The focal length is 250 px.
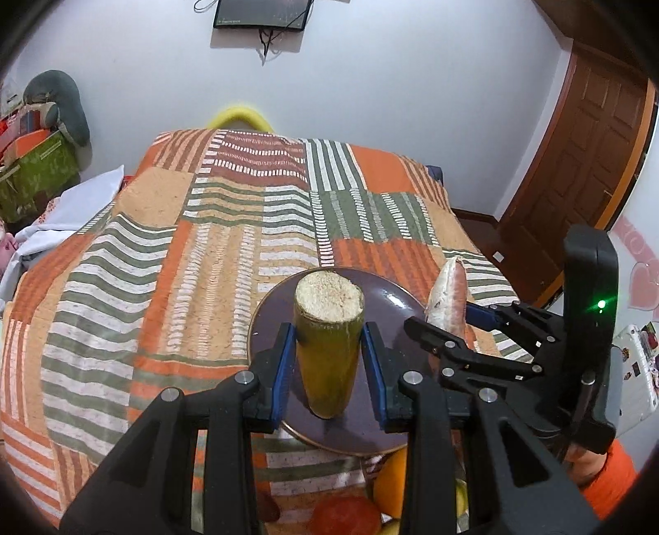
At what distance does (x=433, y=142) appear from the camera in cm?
131.8

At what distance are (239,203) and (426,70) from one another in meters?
1.301

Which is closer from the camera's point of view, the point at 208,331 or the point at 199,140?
the point at 208,331

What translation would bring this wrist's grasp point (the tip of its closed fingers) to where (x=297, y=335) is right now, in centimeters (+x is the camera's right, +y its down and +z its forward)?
(-1.6, -0.1, -1.3)

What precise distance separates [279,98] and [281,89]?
49mm

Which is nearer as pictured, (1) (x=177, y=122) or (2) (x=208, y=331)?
(2) (x=208, y=331)

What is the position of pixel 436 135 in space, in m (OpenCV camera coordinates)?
(0.637, -0.783, 1.289)

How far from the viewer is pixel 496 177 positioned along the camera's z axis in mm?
1614

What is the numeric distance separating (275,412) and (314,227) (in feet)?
1.014

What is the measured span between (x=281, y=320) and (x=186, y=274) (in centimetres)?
11.4

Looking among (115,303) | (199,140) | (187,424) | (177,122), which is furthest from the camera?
(177,122)

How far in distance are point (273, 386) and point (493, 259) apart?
6.231 ft

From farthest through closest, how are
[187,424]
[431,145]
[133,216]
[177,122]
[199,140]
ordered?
1. [431,145]
2. [177,122]
3. [199,140]
4. [133,216]
5. [187,424]

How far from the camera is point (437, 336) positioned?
0.519 feet

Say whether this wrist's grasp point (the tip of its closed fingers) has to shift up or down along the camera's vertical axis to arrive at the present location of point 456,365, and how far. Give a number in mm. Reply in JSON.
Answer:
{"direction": "down", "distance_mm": 24}

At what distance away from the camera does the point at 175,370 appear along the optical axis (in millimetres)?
167

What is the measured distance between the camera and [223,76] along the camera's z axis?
0.828 m

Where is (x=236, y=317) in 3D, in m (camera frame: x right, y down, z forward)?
(-0.087, 0.048, 0.219)

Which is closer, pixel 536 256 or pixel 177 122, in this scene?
pixel 177 122

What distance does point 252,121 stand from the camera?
101.6cm

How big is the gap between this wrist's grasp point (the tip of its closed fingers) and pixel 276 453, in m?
0.112

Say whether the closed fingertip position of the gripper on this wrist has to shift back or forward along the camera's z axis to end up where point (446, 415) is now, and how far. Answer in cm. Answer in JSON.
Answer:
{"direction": "back", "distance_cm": 7.2}

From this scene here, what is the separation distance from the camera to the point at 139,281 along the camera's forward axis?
214 mm

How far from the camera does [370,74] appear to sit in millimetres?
970

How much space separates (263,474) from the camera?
130mm

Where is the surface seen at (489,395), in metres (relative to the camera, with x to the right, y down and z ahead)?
(0.052, 0.043, 0.063)

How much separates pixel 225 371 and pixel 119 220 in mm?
233
